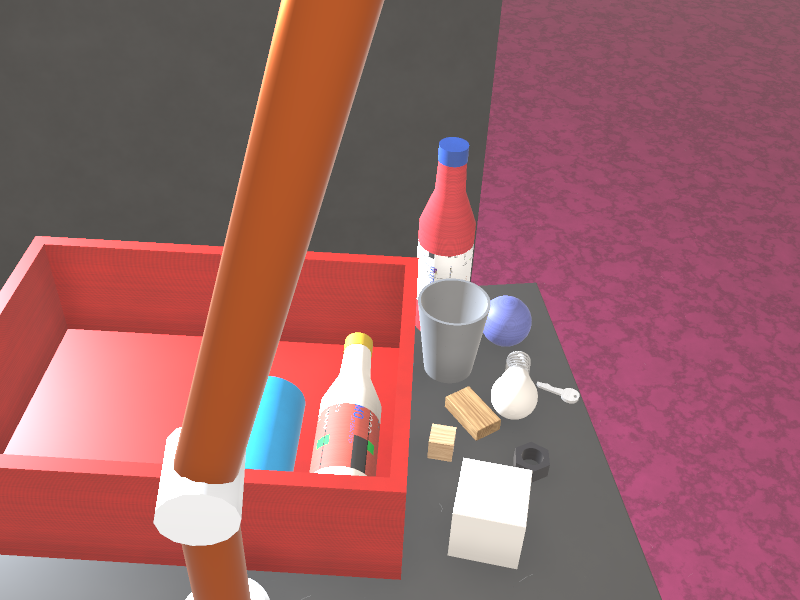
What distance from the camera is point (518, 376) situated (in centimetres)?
86.7

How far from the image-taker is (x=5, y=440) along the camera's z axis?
828 millimetres

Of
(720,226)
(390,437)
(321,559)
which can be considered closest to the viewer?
(321,559)

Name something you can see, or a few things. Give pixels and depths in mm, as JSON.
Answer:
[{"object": "cup", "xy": [451, 339], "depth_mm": 870}, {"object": "block", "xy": [472, 413], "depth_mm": 869}]

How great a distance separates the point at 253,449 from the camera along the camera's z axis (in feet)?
2.47

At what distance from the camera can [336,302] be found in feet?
3.01

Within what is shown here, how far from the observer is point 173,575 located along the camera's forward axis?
73.4 centimetres

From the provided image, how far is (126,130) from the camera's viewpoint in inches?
48.94

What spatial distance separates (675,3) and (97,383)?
11.918 ft

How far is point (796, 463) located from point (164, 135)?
144.6 cm

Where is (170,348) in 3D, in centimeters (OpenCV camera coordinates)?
(-25.2, 5.3, 94.4)

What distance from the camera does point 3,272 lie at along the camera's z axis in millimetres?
1373

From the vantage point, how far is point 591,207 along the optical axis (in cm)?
256.5

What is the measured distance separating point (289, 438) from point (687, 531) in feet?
3.85

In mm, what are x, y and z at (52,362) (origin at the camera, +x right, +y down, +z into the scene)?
(-372, 67, 921)

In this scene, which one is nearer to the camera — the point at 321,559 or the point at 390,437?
the point at 321,559

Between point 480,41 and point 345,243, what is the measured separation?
0.40 metres

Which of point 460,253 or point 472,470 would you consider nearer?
point 472,470
